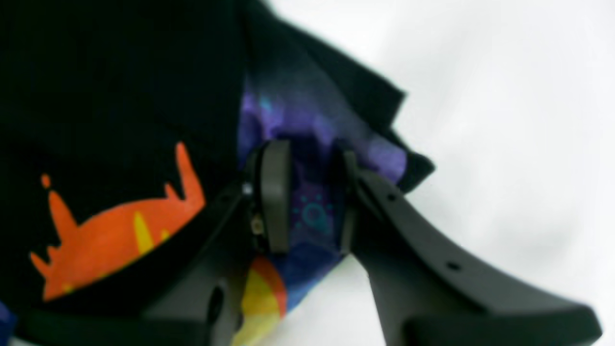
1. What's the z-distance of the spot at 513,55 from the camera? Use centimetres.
Maybe 12.5 cm.
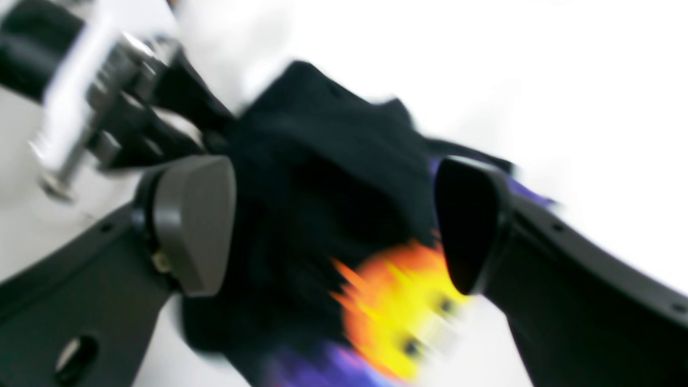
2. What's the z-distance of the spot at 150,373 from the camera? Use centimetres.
Maybe 22.2 cm.
